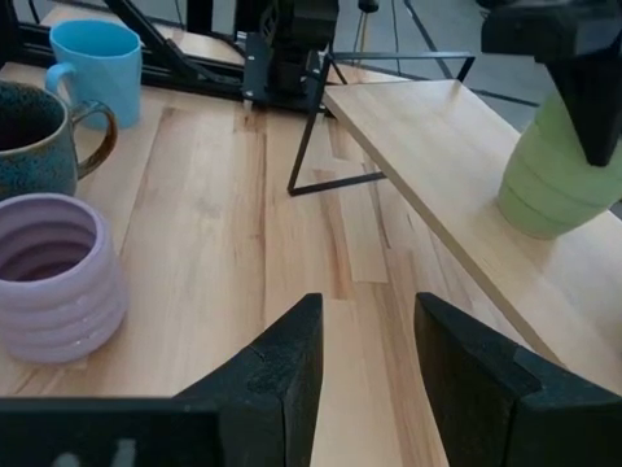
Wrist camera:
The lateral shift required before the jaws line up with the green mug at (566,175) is 5.9 inches to the right.
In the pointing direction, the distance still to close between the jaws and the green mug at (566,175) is 7.4 inches.
